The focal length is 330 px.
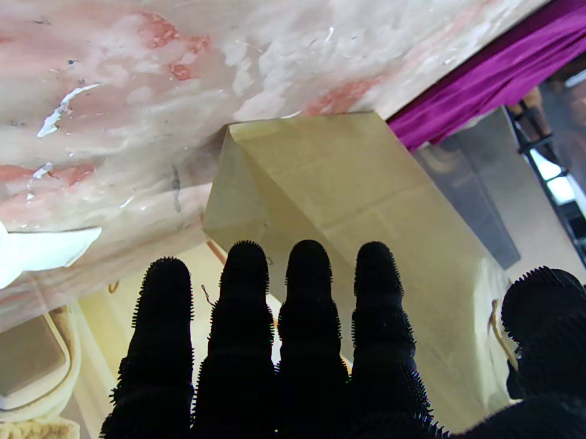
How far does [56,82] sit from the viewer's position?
0.14 m

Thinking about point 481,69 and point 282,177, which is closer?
point 282,177

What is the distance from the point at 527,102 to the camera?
4.333 feet

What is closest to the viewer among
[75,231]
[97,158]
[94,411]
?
[97,158]

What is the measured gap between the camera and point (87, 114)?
16.9 cm

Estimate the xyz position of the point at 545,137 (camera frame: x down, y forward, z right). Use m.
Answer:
(-0.253, 0.982, 0.778)

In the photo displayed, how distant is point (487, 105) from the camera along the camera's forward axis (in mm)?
618

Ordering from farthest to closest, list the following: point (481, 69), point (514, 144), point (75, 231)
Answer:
point (514, 144)
point (481, 69)
point (75, 231)

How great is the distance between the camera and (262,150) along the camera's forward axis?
0.815 ft

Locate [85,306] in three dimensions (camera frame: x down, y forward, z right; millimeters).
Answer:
(139, 543, -327)

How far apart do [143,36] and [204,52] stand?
3.2cm

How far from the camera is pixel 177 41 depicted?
0.15m

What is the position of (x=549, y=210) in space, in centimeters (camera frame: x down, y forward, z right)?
(-2.8, 94.6, 76.3)

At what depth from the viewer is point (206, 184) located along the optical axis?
0.33 m

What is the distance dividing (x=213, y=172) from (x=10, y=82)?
0.607ft

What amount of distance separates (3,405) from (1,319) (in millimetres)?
153

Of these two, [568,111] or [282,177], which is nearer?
[282,177]

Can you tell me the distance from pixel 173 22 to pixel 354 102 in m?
0.21

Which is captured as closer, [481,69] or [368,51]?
[368,51]

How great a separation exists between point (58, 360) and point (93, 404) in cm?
8.3

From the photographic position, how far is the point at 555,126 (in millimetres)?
1338

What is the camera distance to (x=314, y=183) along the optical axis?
25.2 centimetres

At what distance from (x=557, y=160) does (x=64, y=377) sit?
1646 mm
